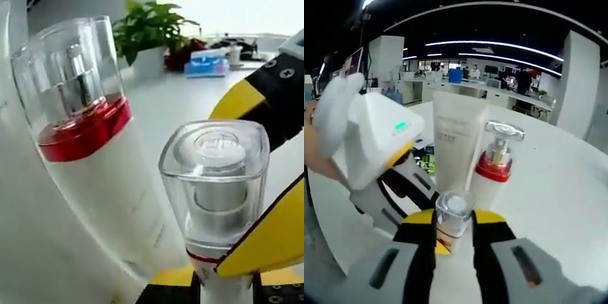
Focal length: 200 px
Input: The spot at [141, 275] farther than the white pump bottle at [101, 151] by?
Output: about 1.6 in
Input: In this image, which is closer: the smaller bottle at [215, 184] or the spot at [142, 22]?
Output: the smaller bottle at [215, 184]
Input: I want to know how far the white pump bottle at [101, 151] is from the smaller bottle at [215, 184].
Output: about 1.7 in
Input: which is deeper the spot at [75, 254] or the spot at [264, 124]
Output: the spot at [75, 254]
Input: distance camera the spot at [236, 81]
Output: about 21.3 in
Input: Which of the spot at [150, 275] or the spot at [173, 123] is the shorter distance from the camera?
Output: the spot at [150, 275]
